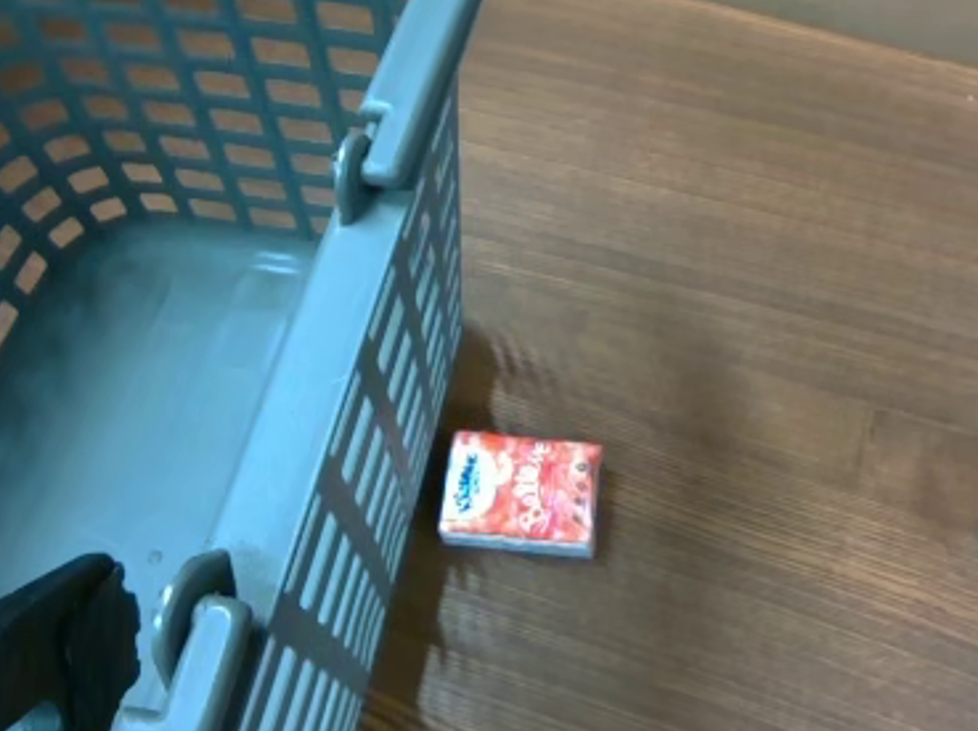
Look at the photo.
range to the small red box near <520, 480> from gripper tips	13 in
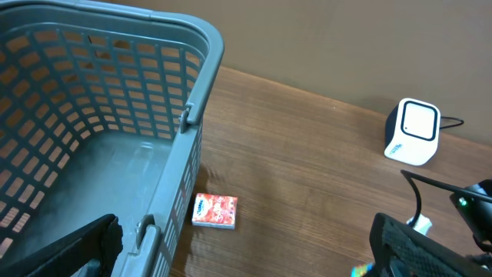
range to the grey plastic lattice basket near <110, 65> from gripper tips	15 in
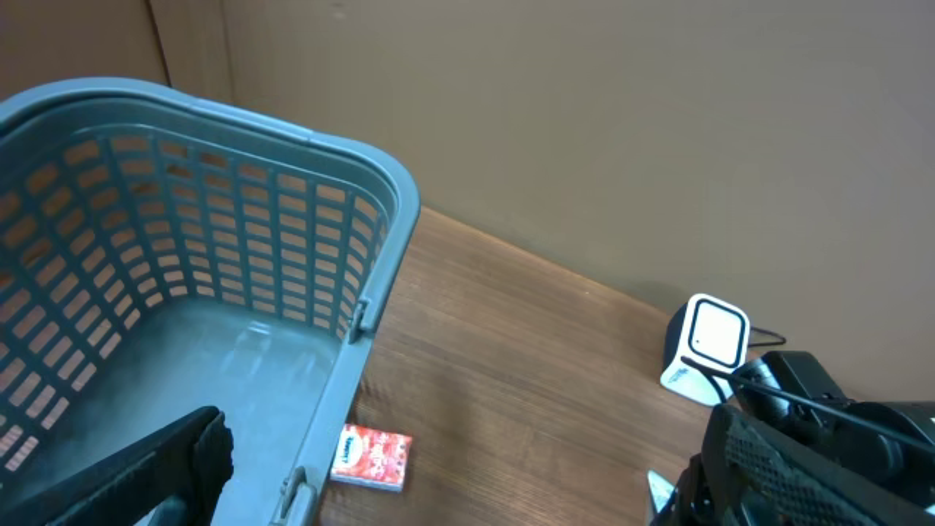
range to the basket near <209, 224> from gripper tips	17 in
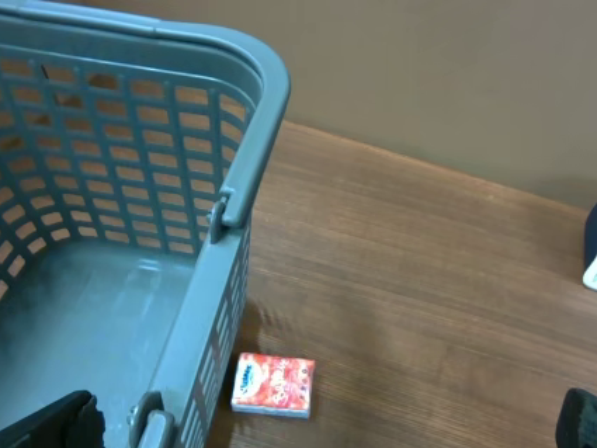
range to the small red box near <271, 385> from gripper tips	14 in
